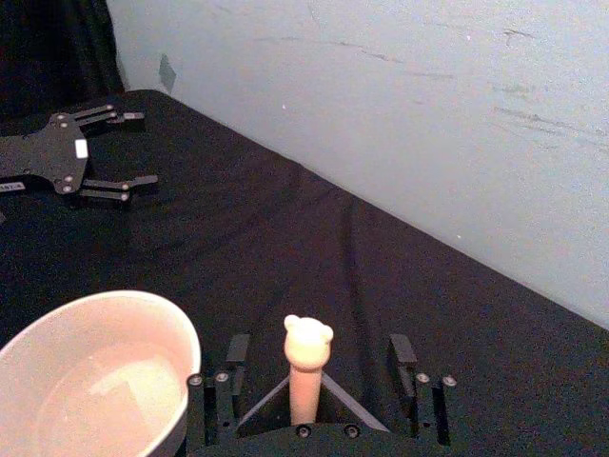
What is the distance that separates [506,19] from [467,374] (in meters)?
0.289

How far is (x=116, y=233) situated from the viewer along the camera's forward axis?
0.434 meters

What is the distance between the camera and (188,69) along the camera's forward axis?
66.8 centimetres

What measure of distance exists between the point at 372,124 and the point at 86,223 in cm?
36.1

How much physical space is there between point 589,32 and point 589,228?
15.8cm

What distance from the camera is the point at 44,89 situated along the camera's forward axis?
79.4cm

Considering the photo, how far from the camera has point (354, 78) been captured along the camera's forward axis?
42.6 cm

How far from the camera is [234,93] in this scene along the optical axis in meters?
0.605

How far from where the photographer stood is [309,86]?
1.579 ft

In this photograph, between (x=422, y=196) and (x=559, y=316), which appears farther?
(x=422, y=196)

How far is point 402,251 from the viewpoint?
416 millimetres

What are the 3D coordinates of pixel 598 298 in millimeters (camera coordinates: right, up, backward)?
(275, -65, -345)

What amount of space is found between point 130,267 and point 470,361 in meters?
0.341

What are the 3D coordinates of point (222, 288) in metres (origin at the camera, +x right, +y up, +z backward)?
(-0.080, -0.059, -0.375)

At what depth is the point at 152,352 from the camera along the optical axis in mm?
294

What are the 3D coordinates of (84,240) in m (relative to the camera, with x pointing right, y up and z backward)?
(-0.249, -0.013, -0.424)

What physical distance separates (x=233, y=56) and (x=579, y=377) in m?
0.568

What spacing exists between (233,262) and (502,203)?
0.281 meters

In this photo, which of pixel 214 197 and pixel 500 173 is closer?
pixel 500 173

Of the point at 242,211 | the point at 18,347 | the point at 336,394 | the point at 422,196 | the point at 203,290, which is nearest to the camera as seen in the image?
the point at 336,394

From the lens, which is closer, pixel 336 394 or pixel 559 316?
pixel 336 394

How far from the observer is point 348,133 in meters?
0.471

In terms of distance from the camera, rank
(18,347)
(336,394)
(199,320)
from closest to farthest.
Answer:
(336,394) < (18,347) < (199,320)
